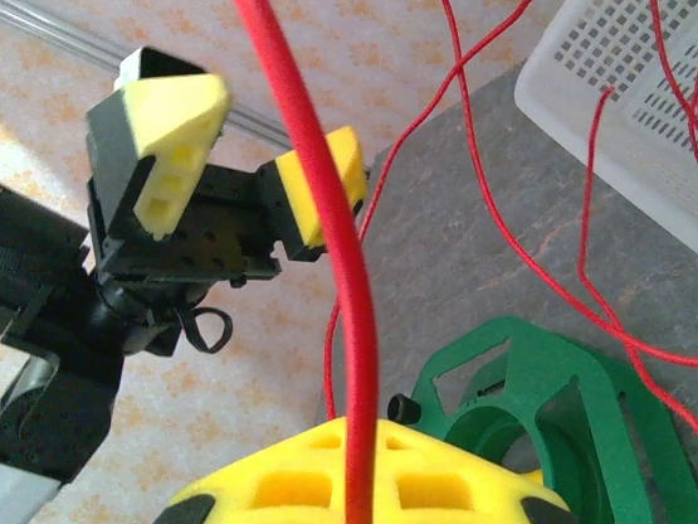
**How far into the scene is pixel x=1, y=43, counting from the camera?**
Close to 76.5cm.

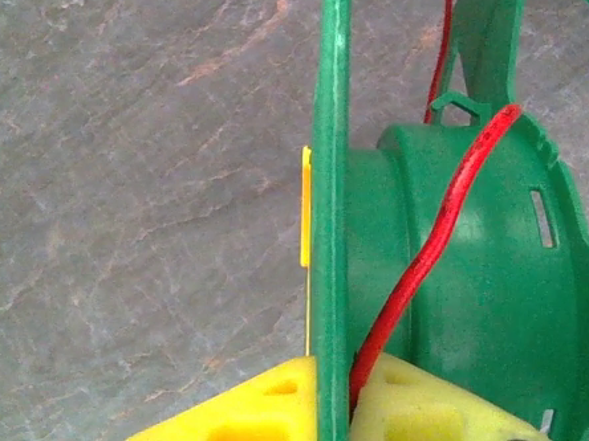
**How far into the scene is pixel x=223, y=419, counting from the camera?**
Close to 7.4cm.

